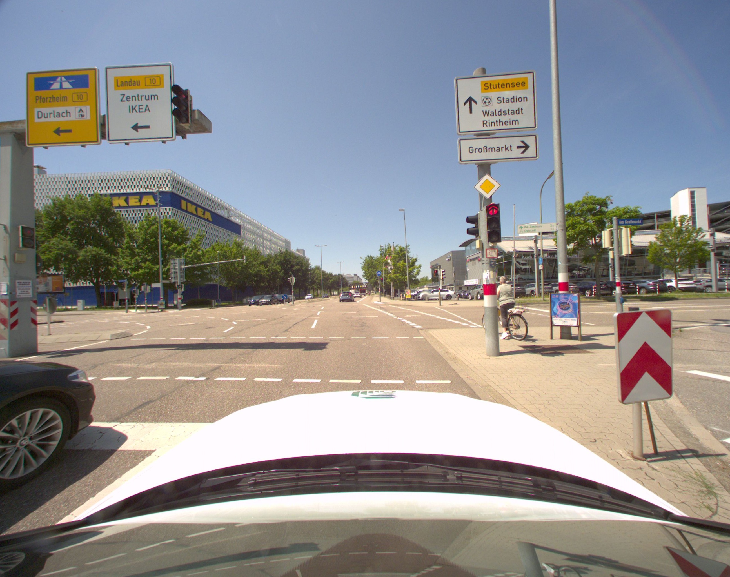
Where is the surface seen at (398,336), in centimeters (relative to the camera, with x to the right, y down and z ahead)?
(90, 154, 854)

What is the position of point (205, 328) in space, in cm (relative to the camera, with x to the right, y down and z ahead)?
(-695, 175, 1151)

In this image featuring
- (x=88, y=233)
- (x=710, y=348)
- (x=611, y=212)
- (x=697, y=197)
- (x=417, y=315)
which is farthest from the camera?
(x=697, y=197)

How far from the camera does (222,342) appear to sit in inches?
320

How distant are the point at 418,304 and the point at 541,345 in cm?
1758

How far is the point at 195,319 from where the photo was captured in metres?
17.1

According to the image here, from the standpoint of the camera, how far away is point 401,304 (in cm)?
2557

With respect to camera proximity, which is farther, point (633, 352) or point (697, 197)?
point (697, 197)

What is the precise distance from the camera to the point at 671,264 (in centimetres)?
2434

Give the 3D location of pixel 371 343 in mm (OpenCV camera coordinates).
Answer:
(44, 1549, 7611)

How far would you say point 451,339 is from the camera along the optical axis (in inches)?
306

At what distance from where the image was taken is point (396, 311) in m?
17.5

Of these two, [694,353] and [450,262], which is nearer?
[694,353]

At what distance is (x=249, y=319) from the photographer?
50.2 feet

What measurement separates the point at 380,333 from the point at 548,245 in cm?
4236

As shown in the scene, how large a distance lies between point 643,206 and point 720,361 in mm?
18998

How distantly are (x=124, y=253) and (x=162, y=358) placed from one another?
165 ft

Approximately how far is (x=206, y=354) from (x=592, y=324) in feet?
40.5

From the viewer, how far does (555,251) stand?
41.8 meters

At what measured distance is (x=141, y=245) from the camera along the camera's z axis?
141 ft

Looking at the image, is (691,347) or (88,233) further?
(88,233)

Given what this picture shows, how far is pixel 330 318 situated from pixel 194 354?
8.23 m

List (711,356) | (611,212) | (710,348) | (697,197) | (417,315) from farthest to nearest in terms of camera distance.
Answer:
(697,197), (611,212), (417,315), (710,348), (711,356)
